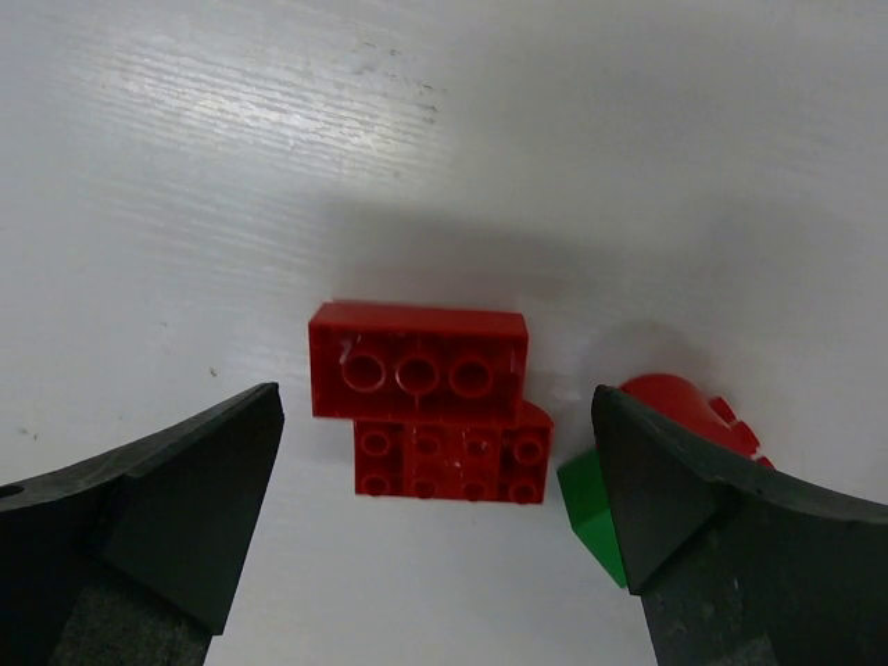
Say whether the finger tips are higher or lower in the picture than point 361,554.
Higher
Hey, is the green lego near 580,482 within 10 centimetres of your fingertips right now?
Yes
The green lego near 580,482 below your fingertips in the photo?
Yes
